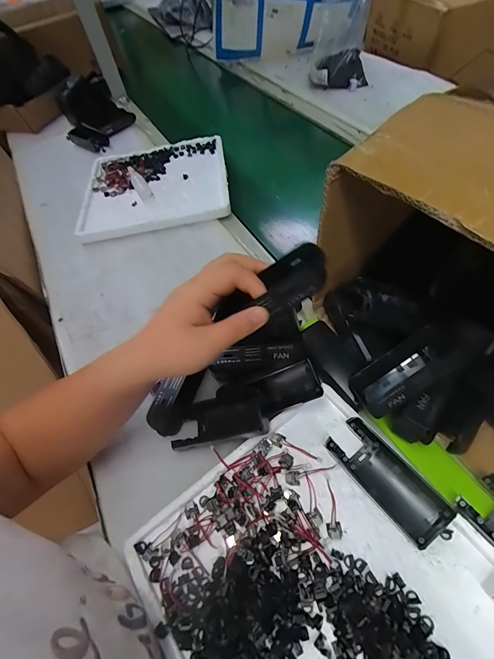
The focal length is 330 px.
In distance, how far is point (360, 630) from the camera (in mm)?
251

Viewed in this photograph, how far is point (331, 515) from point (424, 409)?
5.02 inches

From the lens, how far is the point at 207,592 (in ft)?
0.924

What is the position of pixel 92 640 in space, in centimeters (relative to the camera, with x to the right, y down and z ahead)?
(-9.1, 18.4, 19.6)

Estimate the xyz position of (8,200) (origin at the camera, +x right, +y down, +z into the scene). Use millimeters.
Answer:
(-486, -263, 676)

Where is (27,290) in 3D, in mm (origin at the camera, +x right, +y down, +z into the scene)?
(-346, -61, 521)

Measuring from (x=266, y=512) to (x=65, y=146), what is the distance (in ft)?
3.078

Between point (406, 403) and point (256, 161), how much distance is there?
1.115m

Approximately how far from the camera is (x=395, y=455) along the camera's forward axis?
12.27 inches

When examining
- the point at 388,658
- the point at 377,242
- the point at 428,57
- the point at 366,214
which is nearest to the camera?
the point at 388,658

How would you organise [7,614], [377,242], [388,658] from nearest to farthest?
[7,614] < [388,658] < [377,242]

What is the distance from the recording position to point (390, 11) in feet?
3.433

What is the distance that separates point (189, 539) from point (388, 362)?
0.254m

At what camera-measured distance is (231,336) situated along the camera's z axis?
26.0 cm

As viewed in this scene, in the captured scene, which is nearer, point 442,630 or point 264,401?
point 442,630

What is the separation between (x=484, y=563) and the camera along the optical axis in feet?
0.868

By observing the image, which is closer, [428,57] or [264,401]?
[264,401]

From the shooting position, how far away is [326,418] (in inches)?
13.77

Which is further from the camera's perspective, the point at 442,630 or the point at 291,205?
the point at 291,205

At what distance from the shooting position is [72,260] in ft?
1.799

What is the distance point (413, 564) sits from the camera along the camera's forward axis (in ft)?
0.896

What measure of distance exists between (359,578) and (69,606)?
0.703 ft

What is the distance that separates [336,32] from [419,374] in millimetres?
831
